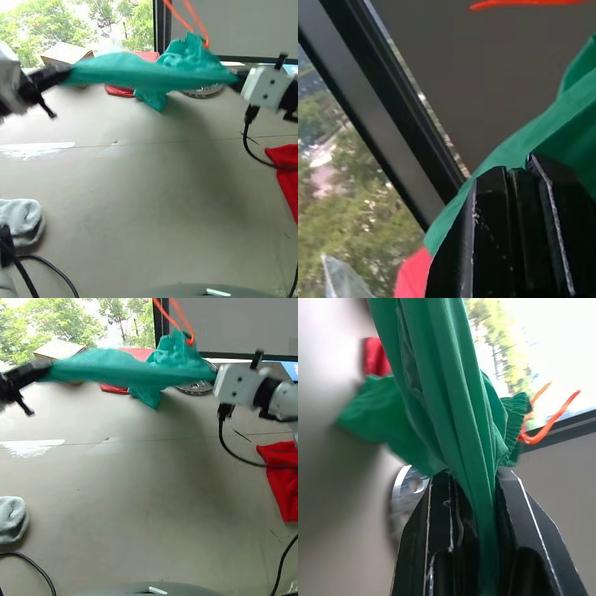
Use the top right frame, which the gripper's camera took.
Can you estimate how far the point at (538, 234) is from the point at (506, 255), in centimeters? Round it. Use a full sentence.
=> A string stretched from the point at (506, 255) to the point at (538, 234) would measure 1 cm.
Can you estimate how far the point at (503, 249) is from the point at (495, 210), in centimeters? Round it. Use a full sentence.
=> A string stretched from the point at (495, 210) to the point at (503, 249) would measure 1 cm.
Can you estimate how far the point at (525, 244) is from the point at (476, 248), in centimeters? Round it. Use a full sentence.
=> A string stretched from the point at (476, 248) to the point at (525, 244) would measure 1 cm.
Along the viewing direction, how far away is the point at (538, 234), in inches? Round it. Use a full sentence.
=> From where the picture was taken, the point at (538, 234) is about 3 in away.
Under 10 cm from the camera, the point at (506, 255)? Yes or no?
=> Yes.
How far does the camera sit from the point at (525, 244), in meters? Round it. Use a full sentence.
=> In this image, the depth of the point at (525, 244) is roughly 0.06 m.
